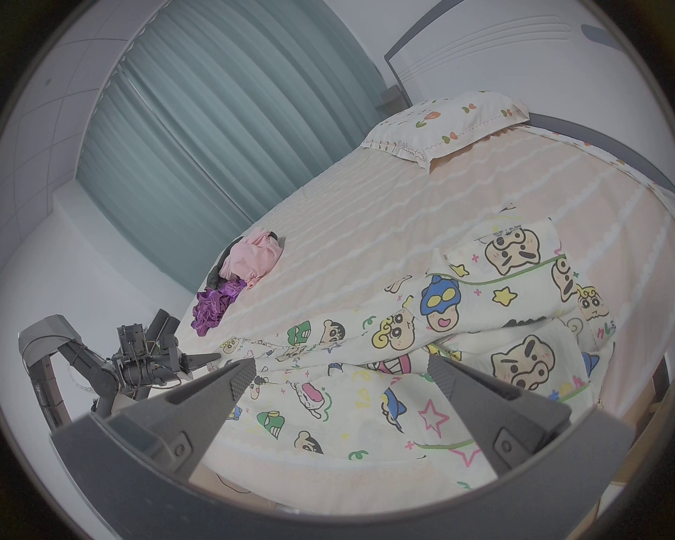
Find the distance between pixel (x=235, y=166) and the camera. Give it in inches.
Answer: 51.4 in
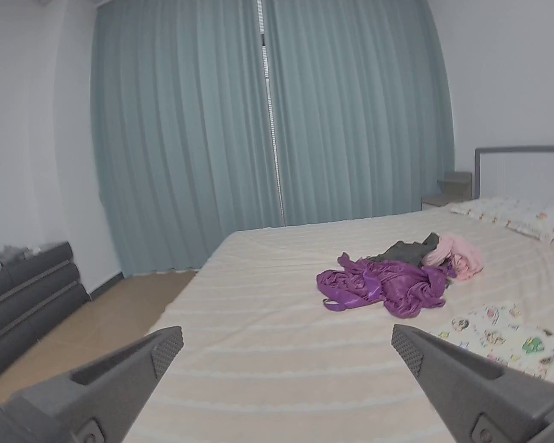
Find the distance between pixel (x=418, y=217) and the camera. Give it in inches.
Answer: 51.3 in
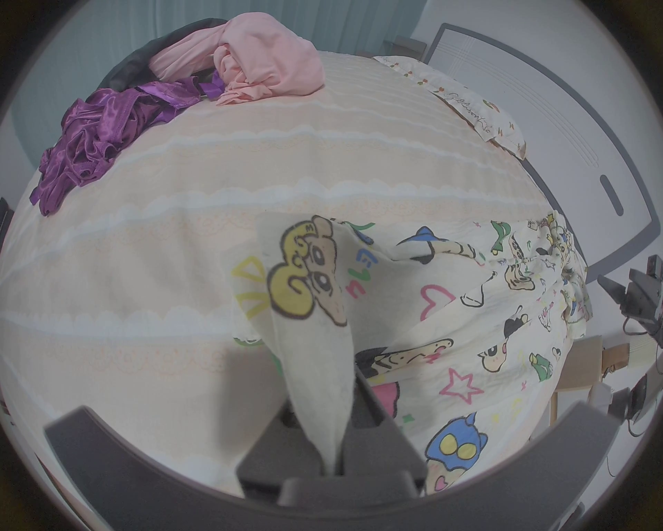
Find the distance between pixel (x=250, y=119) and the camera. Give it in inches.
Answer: 5.6 in
